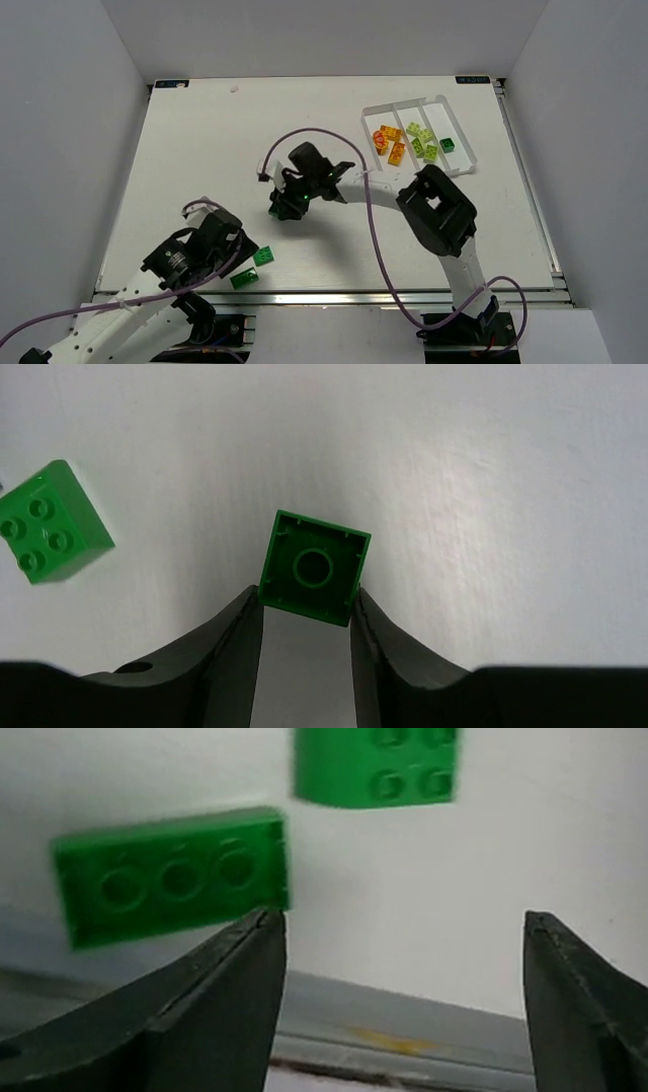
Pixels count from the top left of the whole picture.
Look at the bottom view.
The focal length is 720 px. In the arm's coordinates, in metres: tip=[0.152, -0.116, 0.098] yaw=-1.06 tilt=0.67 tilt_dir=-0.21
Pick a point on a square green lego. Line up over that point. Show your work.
Square green lego: pixel (377, 749)
Going straight down, the gripper lands at: (279, 800)
Offset right in the picture ≈ 0.025 m
Offset up in the picture ≈ 0.017 m
Picture right, in the arm's axes = (cos(yaw), sin(yaw)) = (cos(-1.06), sin(-1.06)) = (0.489, -0.872)
Picture up, in the arm's axes = (-sin(yaw), cos(yaw)) = (0.872, 0.489)
Move = offset right · picture right + offset up · picture up = 0.025 · (0.489, -0.872) + 0.017 · (0.872, 0.489) = (0.027, -0.013) m
New position = tip + move = (0.152, -0.116) + (0.027, -0.013) = (0.179, -0.129) m
Length of the move = √(0.027² + (-0.013)²) = 0.030 m
Lined up already (within 0.02 m)? 0.030 ≥ 0.02, so no
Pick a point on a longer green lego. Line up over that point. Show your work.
Longer green lego: pixel (172, 876)
Going straight down, the gripper lands at: (279, 800)
Offset right in the picture ≈ -0.035 m
Offset up in the picture ≈ -0.015 m
Picture right, in the arm's axes = (cos(yaw), sin(yaw)) = (cos(-1.06), sin(-1.06)) = (0.489, -0.872)
Picture up, in the arm's axes = (-sin(yaw), cos(yaw)) = (0.872, 0.489)
Move = offset right · picture right + offset up · picture up = -0.035 · (0.489, -0.872) + (-0.015) · (0.872, 0.489) = (-0.030, 0.023) m
New position = tip + move = (0.152, -0.116) + (-0.030, 0.023) = (0.122, -0.093) m
Length of the move = √((-0.030)² + 0.023²) = 0.038 m
Lined up already (within 0.02 m)? 0.038 ≥ 0.02, so no
